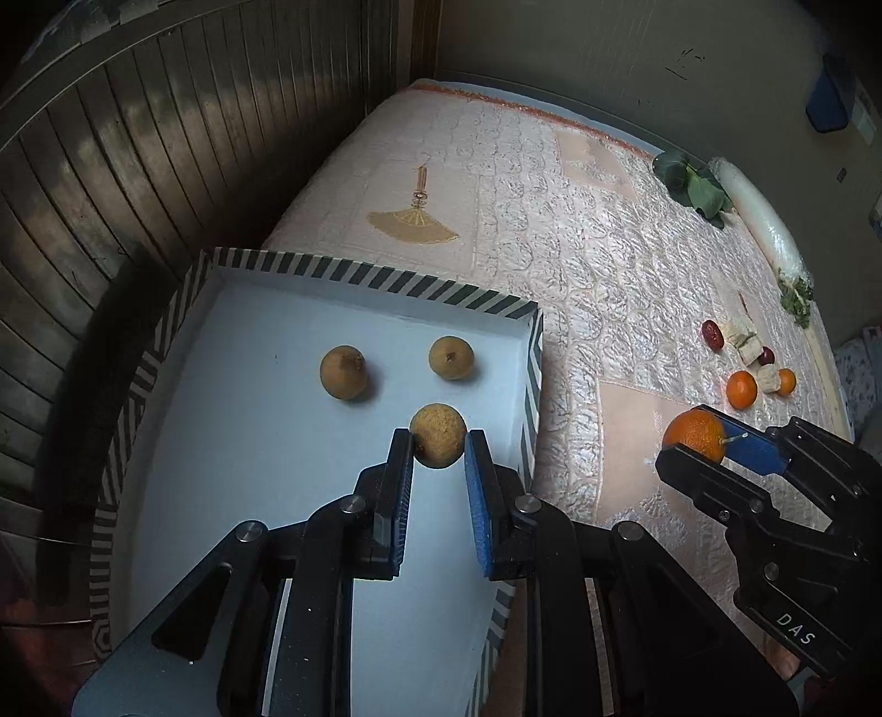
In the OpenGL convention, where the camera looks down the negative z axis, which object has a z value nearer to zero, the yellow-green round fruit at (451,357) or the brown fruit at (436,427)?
the brown fruit
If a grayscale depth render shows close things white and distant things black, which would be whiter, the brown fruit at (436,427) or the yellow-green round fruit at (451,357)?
the brown fruit
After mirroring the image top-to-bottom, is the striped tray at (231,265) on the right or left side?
left
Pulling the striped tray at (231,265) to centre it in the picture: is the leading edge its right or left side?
right
